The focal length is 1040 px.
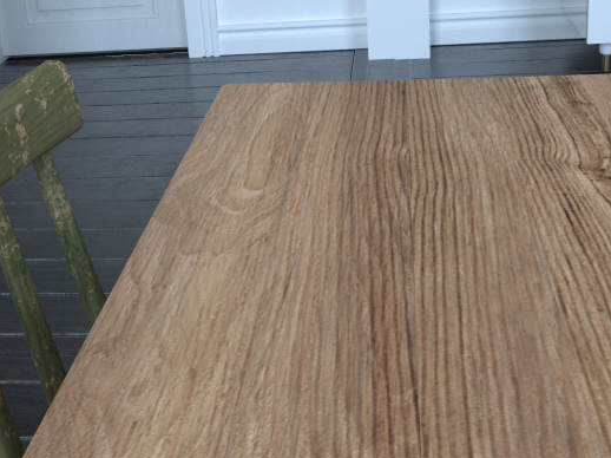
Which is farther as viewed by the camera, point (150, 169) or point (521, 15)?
point (521, 15)

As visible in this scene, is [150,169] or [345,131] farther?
[150,169]

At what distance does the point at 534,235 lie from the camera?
0.68m

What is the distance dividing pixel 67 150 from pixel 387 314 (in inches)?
104

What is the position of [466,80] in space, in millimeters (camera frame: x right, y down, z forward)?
(156, -144, 1012)

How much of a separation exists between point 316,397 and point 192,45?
3.61 metres

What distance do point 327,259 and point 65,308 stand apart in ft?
5.23

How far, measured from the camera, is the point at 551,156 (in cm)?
81

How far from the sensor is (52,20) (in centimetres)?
410

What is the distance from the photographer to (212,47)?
402cm

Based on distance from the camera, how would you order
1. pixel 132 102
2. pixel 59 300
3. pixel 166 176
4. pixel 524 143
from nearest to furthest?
pixel 524 143 < pixel 59 300 < pixel 166 176 < pixel 132 102

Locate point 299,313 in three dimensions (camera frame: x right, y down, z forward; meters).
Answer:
(0.00, 0.05, 0.60)

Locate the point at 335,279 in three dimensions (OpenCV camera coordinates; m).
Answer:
(0.02, 0.03, 0.64)

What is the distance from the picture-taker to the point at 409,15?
373cm

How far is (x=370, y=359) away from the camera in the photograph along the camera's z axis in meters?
0.55

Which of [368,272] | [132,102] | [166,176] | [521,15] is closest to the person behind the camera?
[368,272]

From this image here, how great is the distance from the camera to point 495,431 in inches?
19.3

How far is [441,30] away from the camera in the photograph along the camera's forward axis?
12.9 feet

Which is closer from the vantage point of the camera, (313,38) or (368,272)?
(368,272)

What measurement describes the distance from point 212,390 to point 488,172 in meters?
0.34

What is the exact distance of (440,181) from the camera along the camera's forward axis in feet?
2.55

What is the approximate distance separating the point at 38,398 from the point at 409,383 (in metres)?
1.44

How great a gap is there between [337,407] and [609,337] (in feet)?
0.51
